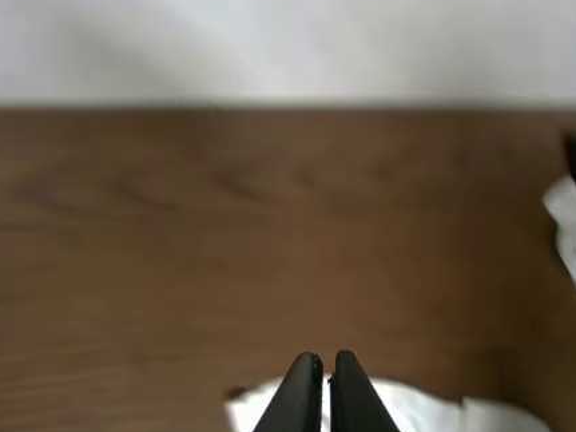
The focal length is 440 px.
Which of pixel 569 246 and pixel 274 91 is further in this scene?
pixel 569 246

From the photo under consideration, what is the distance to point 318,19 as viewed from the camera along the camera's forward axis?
439 mm

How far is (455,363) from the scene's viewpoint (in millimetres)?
493

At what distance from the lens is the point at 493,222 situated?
0.582 m

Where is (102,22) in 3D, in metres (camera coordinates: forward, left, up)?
(0.401, 0.166, 0.174)

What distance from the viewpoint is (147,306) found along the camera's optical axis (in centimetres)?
43.6

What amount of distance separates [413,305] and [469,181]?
0.688ft

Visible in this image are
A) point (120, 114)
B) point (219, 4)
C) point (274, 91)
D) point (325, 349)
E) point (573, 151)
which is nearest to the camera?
point (219, 4)

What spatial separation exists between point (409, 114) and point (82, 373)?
50.9 cm

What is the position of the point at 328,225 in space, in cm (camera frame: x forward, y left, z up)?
(51.8, -4.9, -1.1)

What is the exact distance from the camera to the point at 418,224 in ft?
1.805

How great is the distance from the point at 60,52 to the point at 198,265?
0.798ft

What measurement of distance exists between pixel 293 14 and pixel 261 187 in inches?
7.49

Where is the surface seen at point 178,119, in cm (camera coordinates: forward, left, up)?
(52.0, 12.8, 11.3)

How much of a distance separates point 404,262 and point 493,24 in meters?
0.298

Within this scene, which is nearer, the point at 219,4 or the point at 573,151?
the point at 219,4

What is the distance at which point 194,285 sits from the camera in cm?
45.5

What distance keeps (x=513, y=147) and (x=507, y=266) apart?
0.654 feet

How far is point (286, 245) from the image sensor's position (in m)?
0.495

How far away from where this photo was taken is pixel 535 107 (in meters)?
0.689

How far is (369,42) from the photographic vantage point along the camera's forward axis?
48.4 centimetres

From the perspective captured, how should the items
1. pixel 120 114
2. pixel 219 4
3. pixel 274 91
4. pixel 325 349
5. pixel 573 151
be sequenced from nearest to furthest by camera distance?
pixel 219 4
pixel 325 349
pixel 120 114
pixel 274 91
pixel 573 151

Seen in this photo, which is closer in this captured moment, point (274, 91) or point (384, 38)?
point (384, 38)
